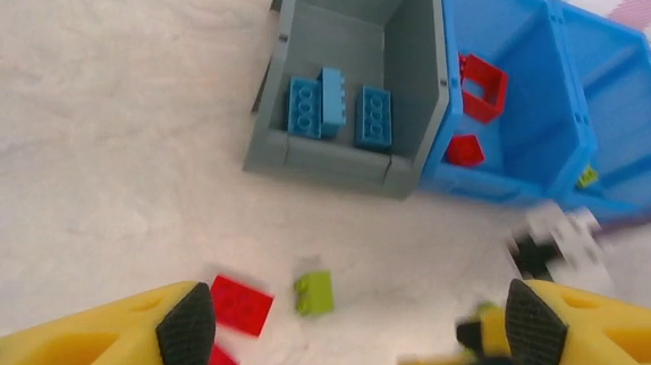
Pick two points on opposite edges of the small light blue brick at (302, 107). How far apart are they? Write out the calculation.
Physical size ~ 3.1 cm
Endpoints: (288, 107), (320, 107)
Apparent size = 320 - 288 = 32 px
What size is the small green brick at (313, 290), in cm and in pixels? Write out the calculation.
Physical size ~ 3.1 cm
Endpoints: (311, 273), (316, 314)
Apparent size = sqrt((316 - 311)**2 + (314 - 273)**2) = 41 px
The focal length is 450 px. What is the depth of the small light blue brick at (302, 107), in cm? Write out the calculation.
Depth = focal length * physical size / apparent size = 450 * 3.1 / 32 = 43.6 cm
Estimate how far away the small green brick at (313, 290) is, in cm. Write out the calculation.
Depth = focal length * physical size / apparent size = 450 * 3.1 / 41 = 34.0 cm
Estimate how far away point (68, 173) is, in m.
0.35
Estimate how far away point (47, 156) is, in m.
0.35
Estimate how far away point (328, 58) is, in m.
0.50
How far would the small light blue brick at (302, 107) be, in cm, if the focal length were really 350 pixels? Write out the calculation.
Depth = focal length * physical size / apparent size = 350 * 3.1 / 32 = 33.9 cm
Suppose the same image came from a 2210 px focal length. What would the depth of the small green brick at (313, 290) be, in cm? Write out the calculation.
Depth = focal length * physical size / apparent size = 2210 * 3.1 / 41 = 167.1 cm
